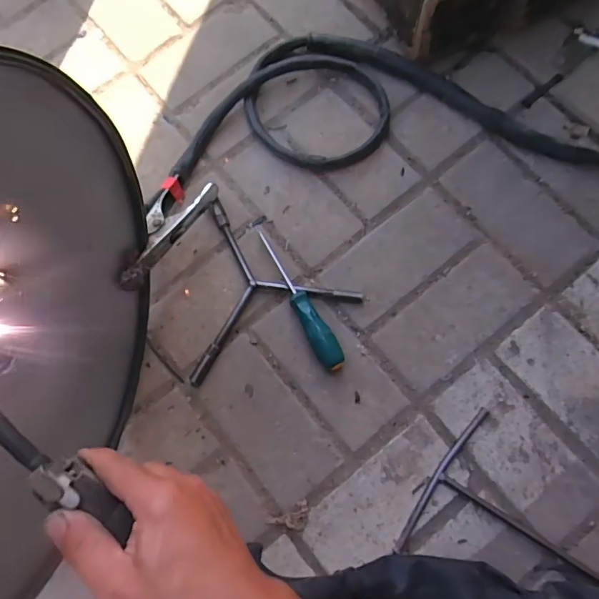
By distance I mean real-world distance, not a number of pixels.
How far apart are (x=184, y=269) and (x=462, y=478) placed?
1.318 ft

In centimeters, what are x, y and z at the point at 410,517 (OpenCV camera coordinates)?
(11.9, 23.3, 47.9)

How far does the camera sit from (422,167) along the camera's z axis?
0.565 meters

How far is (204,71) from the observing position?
624 mm

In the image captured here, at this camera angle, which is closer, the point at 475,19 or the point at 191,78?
the point at 475,19

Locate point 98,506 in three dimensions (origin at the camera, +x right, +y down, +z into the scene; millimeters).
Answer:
(-119, 123, 266)

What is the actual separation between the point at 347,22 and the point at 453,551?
0.676 metres

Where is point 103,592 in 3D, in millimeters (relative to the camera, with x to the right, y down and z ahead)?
(-101, 151, 231)

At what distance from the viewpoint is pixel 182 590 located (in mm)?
232

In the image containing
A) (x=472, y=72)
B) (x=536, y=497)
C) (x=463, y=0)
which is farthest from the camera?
(x=472, y=72)

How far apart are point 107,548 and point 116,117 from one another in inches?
21.62

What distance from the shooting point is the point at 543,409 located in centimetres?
49.4

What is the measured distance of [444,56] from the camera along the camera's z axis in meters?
0.591

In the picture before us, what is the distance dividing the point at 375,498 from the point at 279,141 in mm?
454

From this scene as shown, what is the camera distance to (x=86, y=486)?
0.268 metres

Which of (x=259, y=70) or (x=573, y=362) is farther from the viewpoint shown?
(x=259, y=70)

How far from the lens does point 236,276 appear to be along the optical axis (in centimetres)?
55.5

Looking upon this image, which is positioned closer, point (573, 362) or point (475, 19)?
point (573, 362)

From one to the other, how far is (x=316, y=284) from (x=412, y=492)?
257 millimetres

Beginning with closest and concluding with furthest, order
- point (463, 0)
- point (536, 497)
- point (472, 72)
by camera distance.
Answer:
point (536, 497)
point (463, 0)
point (472, 72)

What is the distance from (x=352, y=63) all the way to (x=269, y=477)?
1.713 ft

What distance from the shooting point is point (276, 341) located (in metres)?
0.535

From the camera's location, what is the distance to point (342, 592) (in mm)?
383
